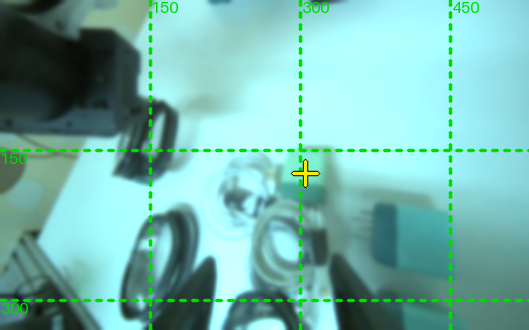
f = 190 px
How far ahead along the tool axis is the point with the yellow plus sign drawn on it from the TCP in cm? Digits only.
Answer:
8.6
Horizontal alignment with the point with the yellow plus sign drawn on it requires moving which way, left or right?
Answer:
right
